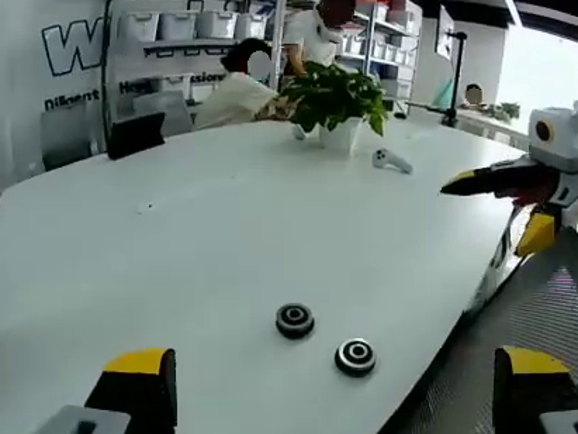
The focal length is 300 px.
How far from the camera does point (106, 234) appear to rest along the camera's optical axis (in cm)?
51.2

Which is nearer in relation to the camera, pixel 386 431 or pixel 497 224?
pixel 386 431

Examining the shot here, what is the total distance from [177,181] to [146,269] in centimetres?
35.8

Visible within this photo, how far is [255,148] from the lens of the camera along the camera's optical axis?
0.996 metres

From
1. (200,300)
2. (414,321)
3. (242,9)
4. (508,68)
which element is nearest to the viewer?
(414,321)

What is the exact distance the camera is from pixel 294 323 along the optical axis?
328 millimetres

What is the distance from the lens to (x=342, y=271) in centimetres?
43.9

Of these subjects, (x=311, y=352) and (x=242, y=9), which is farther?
(x=242, y=9)

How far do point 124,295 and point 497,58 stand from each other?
5.722 metres

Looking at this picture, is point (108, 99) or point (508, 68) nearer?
point (108, 99)

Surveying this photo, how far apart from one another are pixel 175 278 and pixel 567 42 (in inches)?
231.47

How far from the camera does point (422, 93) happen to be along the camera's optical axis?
4.666 meters

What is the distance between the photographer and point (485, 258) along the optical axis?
1.484 ft

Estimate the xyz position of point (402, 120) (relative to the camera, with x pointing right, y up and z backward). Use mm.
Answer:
(693, 610, -1695)

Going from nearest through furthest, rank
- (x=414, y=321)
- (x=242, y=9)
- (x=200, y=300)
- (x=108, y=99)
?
(x=414, y=321), (x=200, y=300), (x=108, y=99), (x=242, y=9)

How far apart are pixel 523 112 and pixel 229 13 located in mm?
4667

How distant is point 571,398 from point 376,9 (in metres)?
4.056

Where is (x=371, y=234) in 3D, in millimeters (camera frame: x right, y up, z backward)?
(151, -32, -530)

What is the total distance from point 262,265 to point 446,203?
48.3 cm

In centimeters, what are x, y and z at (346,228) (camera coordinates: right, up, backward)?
(10.7, -2.2, -54.9)

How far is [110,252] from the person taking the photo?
18.20 inches

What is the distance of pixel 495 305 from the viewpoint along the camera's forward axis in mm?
306

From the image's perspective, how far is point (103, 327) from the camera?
32.2 cm
